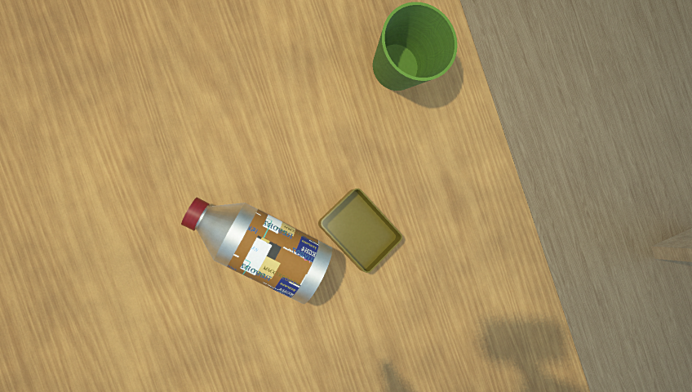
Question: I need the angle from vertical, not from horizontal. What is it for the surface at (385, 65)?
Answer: 9°

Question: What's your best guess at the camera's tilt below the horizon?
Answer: 77°

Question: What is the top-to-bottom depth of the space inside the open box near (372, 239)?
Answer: 1.8 cm

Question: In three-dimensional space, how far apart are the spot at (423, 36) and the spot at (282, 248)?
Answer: 27.6 cm

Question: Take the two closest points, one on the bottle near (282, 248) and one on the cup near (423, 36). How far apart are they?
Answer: 18.4 cm

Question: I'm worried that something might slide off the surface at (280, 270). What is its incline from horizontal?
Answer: 20°

